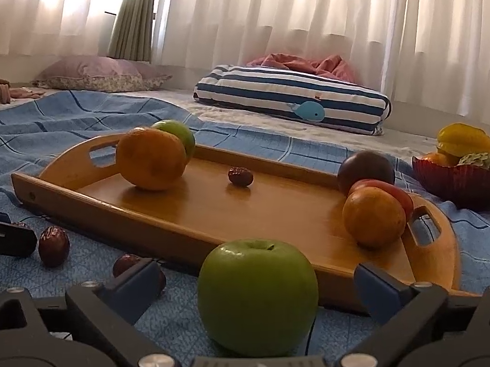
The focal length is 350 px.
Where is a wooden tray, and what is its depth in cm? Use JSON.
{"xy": [290, 203], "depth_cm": 34.7}
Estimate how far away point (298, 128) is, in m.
0.991
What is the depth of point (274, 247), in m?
0.155
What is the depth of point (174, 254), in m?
0.217
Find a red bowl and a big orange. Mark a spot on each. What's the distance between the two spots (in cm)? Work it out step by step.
Red bowl: at (471, 187), depth ≈ 47.3 cm
Big orange: at (151, 157), depth ≈ 28.7 cm
Difference across the image ≈ 42.7 cm
Depth difference = 47.3 − 28.7 = 18.6 cm
Total distance = √(difference across the image² + depth difference²) = √(42.7² + 18.6²) = 46.6 cm
